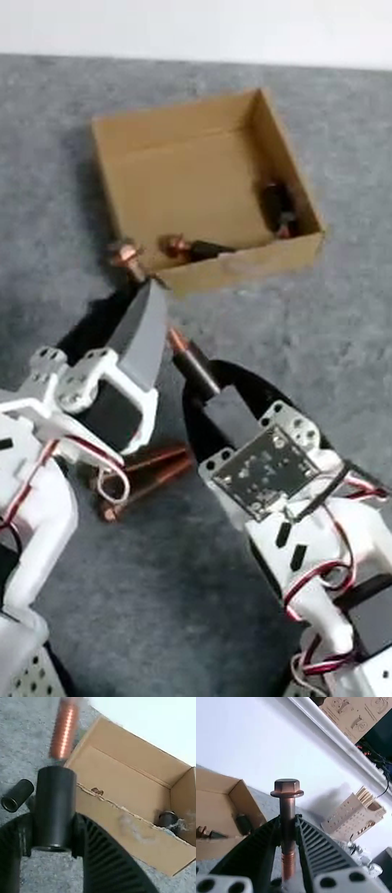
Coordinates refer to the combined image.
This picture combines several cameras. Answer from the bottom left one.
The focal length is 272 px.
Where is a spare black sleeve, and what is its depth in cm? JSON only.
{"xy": [17, 795], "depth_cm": 25.6}
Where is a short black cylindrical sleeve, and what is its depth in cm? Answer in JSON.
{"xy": [56, 805], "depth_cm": 12.6}
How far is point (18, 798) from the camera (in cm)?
25.5
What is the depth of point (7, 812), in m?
0.255
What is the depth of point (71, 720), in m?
0.121
